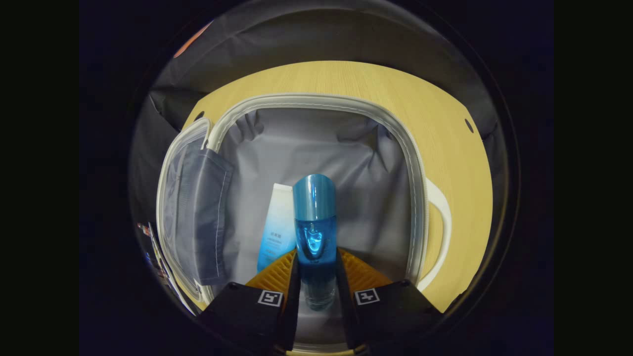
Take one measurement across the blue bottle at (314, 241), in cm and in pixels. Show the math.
Physical size ≈ 3.0 cm
Endpoints: (297, 242), (336, 241)
Size in pixels = √((336 − 297)² + (242 − 241)²) = 39 px
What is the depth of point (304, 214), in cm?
11.7
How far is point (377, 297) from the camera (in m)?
0.06
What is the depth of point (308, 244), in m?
0.12
